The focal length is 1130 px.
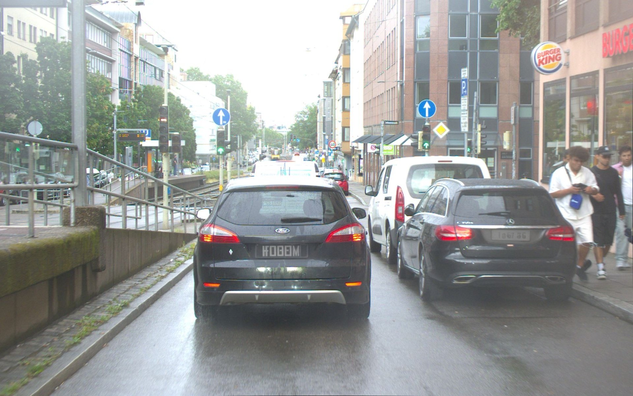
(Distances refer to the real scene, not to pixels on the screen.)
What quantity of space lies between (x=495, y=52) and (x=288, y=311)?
1866 inches

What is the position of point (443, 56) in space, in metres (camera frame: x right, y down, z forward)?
(6.47, -6.79, 56.39)

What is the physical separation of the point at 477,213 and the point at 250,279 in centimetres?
322

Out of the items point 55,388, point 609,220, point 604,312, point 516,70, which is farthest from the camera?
point 516,70

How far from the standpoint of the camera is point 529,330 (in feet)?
37.6

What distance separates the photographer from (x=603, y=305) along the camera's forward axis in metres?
12.8

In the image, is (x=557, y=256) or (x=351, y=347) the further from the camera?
(x=557, y=256)

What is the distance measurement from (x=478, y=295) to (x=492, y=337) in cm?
198

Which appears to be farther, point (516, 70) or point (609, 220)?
point (516, 70)

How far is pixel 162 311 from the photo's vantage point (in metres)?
12.6

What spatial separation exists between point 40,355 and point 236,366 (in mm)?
1548

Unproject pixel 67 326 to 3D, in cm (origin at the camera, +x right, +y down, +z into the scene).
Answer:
(-228, 121, 1041)

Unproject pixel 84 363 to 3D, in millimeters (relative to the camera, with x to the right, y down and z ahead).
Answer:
(-1779, 1300, 8741)

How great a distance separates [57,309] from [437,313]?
174 inches

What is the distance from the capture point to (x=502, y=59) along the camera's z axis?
185ft

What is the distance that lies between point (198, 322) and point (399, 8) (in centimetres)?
6052

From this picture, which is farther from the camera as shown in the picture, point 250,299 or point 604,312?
point 604,312

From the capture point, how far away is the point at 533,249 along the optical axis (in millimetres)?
12631

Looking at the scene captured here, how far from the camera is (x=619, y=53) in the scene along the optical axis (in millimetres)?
18856

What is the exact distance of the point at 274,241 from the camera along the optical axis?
415 inches

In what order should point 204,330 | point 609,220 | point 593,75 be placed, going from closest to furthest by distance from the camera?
1. point 204,330
2. point 609,220
3. point 593,75

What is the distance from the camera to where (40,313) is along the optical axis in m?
9.71

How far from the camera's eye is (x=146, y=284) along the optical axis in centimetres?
1447
